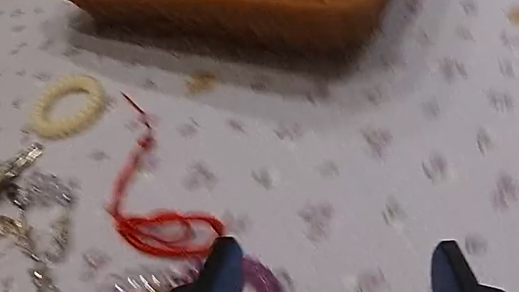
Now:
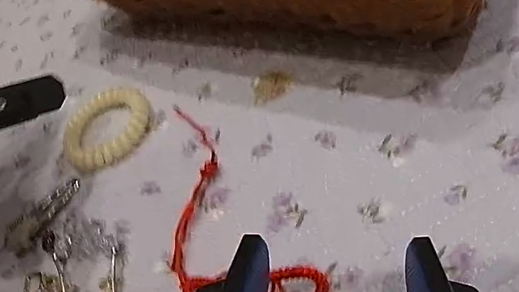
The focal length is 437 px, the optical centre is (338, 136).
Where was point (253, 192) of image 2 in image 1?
[178, 161]
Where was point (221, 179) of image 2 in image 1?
[154, 150]
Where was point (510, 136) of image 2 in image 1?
[378, 131]
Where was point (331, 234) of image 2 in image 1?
[234, 195]
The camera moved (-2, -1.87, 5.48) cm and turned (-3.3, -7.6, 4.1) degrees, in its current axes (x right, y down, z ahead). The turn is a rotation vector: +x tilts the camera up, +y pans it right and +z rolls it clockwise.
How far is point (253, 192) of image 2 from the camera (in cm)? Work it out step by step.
Match in image 1: (178, 161)
Lens distortion: too large to triangulate
Estimated depth ≈ 18.2 cm
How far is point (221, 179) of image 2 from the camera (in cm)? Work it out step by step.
Match in image 1: (154, 150)
Lens distortion: too large to triangulate
Estimated depth ≈ 18.9 cm
